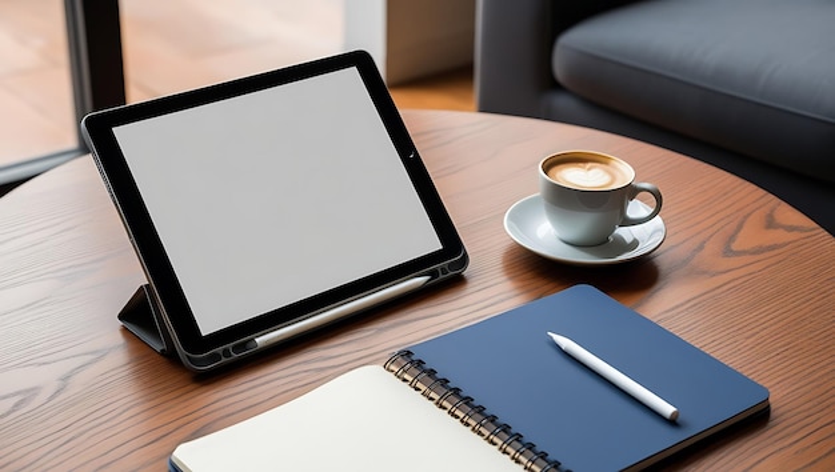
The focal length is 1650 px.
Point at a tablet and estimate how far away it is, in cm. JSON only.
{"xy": [271, 206], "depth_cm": 133.3}
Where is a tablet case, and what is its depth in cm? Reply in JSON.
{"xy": [160, 318], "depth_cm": 127.8}
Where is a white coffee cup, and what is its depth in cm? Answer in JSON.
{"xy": [590, 195], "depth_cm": 140.4}
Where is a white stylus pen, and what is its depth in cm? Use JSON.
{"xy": [616, 378], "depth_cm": 122.9}
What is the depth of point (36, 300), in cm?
135.4
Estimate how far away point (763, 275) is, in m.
1.409
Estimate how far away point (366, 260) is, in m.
1.358
